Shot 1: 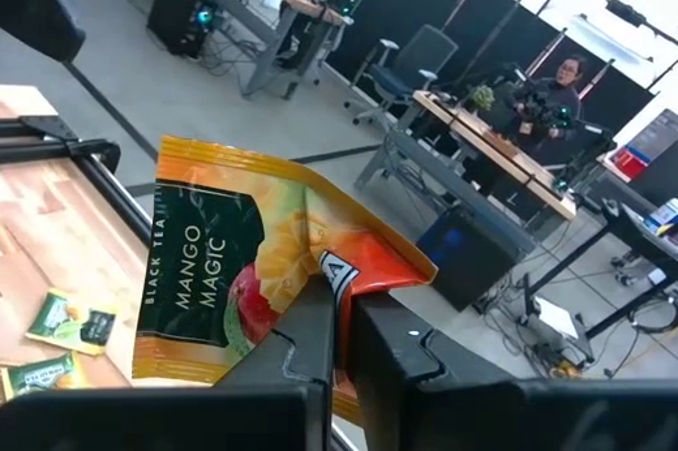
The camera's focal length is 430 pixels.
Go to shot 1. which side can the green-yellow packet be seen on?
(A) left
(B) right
A

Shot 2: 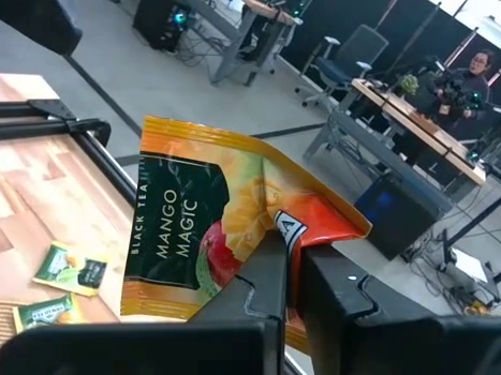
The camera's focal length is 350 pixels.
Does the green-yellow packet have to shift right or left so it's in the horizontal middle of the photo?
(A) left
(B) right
B

